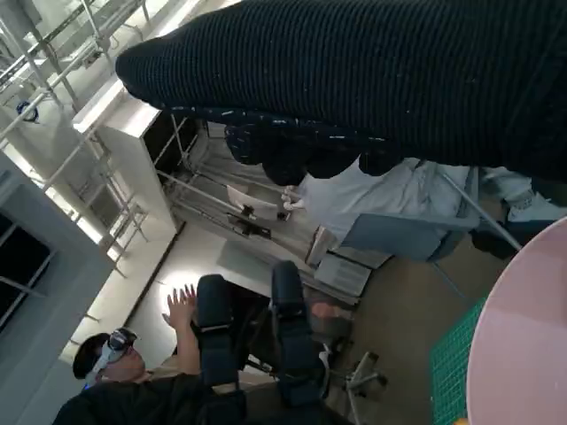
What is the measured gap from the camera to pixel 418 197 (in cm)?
129.7

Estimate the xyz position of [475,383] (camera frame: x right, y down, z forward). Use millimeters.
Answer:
(145, 130, 267)

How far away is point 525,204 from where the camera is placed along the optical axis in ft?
4.363

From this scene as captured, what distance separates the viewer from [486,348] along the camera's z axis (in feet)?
0.914

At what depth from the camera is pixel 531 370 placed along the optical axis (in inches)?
10.64

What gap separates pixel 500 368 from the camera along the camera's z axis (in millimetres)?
272

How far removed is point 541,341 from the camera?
27.4 cm

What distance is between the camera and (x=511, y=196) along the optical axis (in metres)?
1.337

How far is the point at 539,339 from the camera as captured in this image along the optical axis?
0.900ft

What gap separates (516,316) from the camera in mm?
280
